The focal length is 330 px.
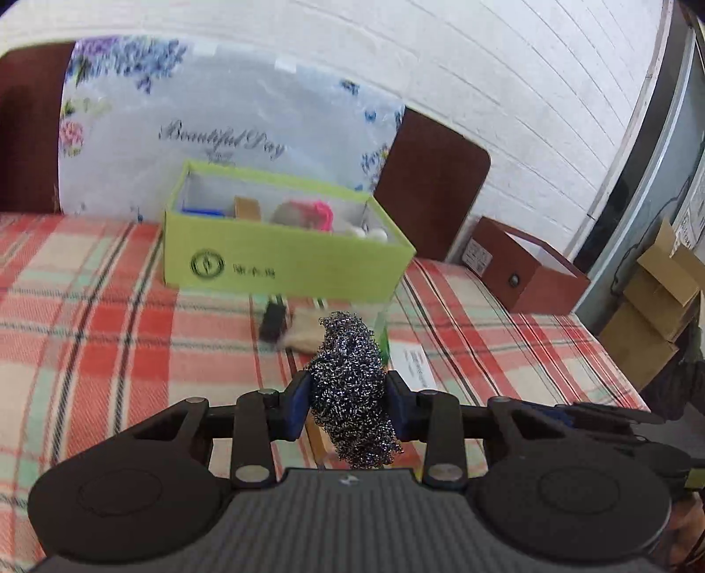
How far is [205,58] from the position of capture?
295 millimetres

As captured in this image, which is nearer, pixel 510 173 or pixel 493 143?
pixel 493 143

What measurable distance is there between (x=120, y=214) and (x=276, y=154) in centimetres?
24.4

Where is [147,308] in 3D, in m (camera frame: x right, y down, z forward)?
(-0.196, 0.010, 0.278)

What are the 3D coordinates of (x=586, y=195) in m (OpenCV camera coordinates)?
(0.673, -0.289, 0.709)

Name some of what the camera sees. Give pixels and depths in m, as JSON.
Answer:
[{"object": "brown box", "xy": [524, 273], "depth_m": 0.524}, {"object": "black roll", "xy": [272, 321], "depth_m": 0.296}, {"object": "open light-green box", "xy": [286, 260], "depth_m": 0.338}, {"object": "grey steel-wool scourer", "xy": [352, 388], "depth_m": 0.146}, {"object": "plaid tablecloth", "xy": [89, 353], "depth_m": 0.214}]

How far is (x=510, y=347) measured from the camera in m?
0.472

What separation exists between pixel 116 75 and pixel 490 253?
687mm

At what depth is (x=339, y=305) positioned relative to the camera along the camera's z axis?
15.61 inches

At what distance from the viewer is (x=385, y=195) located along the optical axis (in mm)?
510

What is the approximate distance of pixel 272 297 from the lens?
0.363 meters

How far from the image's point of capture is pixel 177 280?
0.310m

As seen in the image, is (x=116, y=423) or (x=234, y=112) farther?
(x=234, y=112)

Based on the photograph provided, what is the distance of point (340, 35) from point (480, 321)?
1.571ft

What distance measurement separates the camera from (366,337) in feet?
0.531

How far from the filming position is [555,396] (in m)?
0.414

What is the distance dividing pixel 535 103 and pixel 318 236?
0.544m

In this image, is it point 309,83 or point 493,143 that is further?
point 493,143
